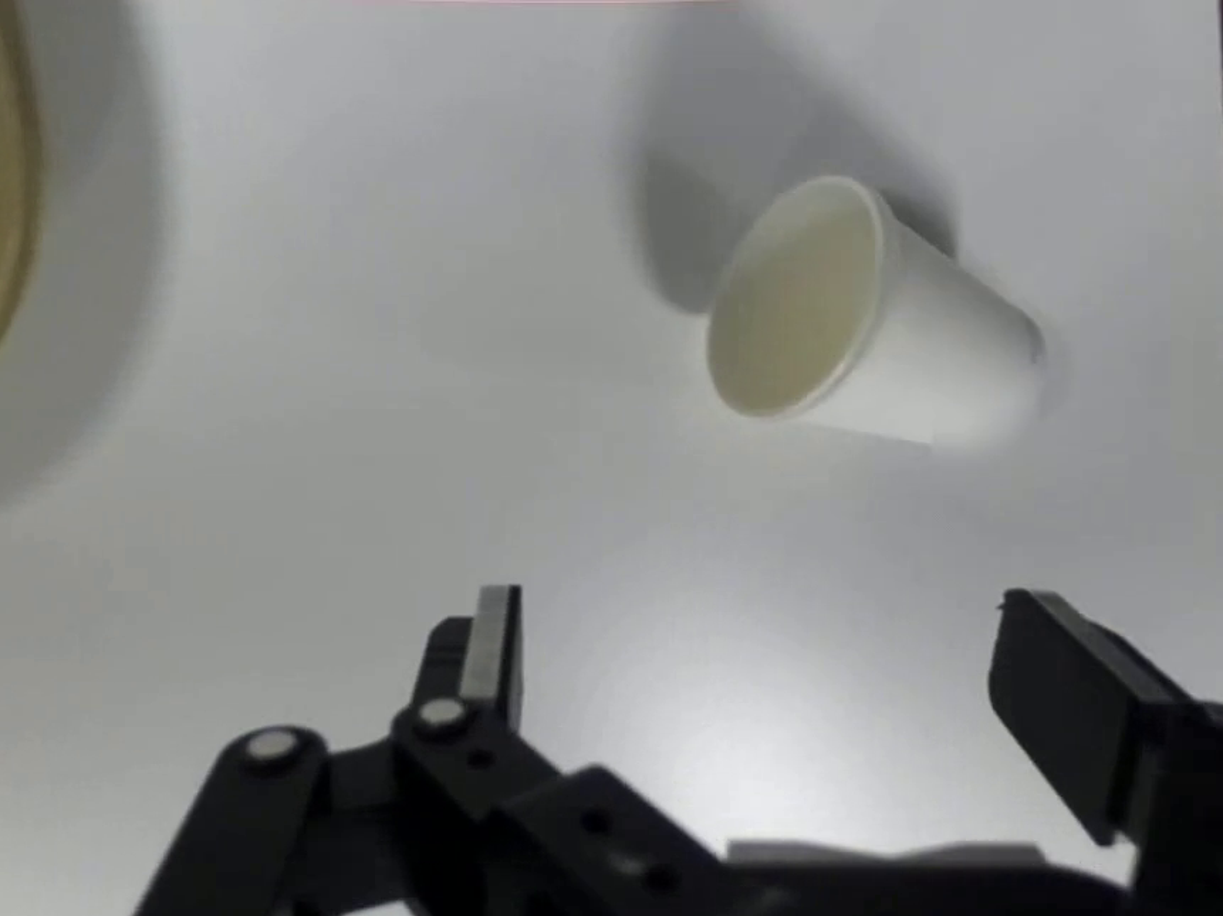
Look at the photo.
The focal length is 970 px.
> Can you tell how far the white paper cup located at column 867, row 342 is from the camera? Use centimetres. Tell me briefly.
It's about 28.3 cm away.
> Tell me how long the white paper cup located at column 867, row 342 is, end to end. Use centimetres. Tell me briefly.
I'd guess 11.2 cm.
